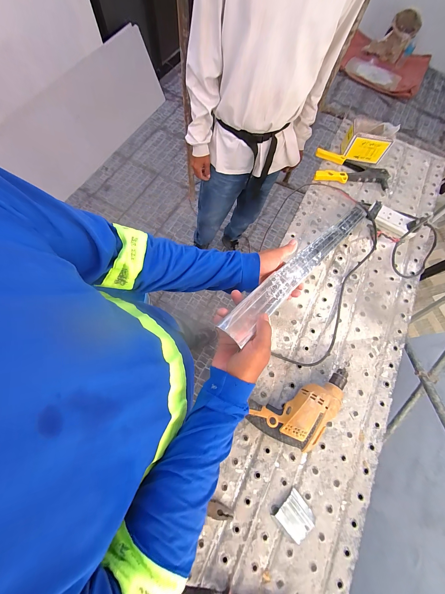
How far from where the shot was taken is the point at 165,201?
180.7 centimetres

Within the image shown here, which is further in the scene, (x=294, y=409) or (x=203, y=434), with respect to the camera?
(x=294, y=409)

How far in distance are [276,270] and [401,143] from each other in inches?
36.92

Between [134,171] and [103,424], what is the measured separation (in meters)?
2.162

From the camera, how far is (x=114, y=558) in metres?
0.228

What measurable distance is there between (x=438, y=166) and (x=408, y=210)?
0.280m

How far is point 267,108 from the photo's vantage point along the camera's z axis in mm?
689

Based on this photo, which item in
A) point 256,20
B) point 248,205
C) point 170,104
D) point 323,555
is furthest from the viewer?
point 170,104

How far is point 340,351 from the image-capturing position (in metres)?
0.569

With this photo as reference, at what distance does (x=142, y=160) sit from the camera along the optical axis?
1951 millimetres

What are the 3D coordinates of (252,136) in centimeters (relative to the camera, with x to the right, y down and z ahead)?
(10.7, -56.8, 78.9)

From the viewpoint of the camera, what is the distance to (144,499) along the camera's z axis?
10.41 inches

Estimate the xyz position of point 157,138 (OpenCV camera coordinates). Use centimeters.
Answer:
(-59.4, -146.0, 204.1)

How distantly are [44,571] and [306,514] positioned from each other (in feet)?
1.583

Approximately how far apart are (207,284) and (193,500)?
0.961 ft

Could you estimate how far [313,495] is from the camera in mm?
465

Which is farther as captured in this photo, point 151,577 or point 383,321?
point 383,321

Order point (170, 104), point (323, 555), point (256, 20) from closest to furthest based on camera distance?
point (323, 555)
point (256, 20)
point (170, 104)

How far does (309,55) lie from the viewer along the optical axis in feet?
1.916

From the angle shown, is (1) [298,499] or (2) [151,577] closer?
(2) [151,577]

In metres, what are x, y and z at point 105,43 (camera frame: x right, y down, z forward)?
(-0.805, -1.744, 1.527)

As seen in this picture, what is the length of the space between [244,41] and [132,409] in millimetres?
884

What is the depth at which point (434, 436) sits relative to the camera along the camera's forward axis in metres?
0.643
